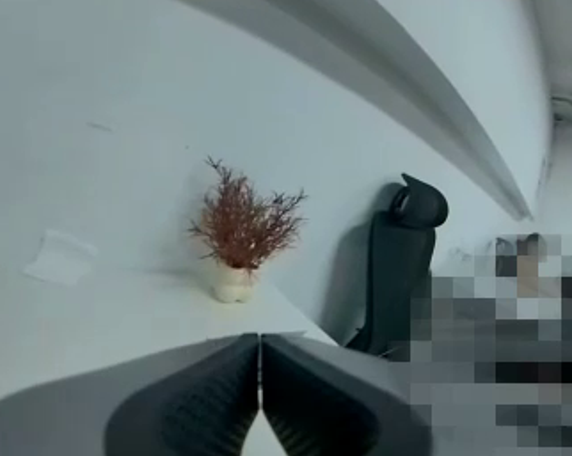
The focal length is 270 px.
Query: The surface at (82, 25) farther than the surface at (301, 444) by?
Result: 22.9 cm
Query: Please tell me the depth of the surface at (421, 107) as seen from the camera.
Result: 92.1 cm
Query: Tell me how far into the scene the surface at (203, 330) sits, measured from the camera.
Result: 42.0 cm
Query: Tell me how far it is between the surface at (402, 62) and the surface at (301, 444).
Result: 92.5 cm
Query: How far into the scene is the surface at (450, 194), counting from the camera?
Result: 128.8 cm
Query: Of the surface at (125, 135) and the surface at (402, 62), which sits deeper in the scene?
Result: the surface at (402, 62)
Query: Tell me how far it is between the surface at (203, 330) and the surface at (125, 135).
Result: 37.6 cm
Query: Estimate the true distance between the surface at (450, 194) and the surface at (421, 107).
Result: 57.2 cm
